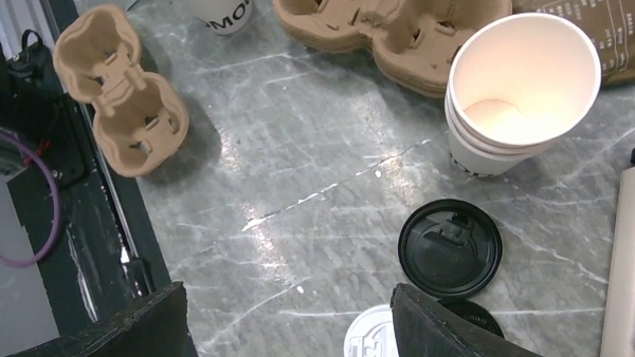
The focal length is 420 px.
Q1. fingertips to the brown cup carrier at 142,115 under 33 centimetres?
A1. No.

Q2. How far do the fingertips need to slide left or right to match up with the black lid at 450,248? Report lengths in centimeters. No need to be exact.
A2. Something like 14 centimetres right.

Q3. How far is the fingertip position from the white lid at 370,348? Report lengths in centimeters. No need to be exact.
A3. The white lid at 370,348 is 26 centimetres away.

Q4. how far do the fingers have to go forward to get to the black lid at 450,248
Report lengths in centimeters. No need to be exact.
A4. 17 centimetres from the fingertips.

